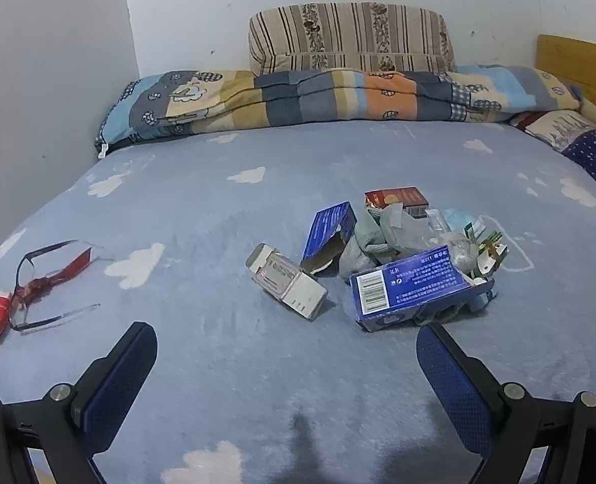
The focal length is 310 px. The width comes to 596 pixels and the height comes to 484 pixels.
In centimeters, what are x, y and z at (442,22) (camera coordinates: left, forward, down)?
(-57.7, 89.6, -85.2)

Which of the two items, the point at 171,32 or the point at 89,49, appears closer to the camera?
the point at 89,49

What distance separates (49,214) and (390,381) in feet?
2.464

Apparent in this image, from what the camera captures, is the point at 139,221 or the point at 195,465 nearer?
the point at 195,465

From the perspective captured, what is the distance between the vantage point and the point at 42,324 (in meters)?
0.291

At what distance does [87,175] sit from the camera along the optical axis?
743 millimetres

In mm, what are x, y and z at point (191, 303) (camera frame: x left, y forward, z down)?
(118, 325, 68)

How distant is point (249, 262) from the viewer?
333 millimetres

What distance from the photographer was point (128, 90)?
101.0cm

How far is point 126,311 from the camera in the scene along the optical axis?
317 millimetres

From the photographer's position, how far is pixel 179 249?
0.413m

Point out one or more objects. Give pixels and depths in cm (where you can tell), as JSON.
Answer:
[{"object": "red box", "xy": [397, 198]}, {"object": "barcode", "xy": [372, 292], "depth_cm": 26.9}, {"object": "white box", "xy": [291, 285], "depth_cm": 28.7}]

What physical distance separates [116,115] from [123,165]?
0.846 feet

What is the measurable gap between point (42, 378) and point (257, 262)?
0.940 feet

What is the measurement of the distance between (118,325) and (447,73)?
1131mm

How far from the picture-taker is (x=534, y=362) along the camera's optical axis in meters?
0.219

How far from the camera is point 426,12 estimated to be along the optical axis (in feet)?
2.905

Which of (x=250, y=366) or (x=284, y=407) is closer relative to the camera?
(x=284, y=407)
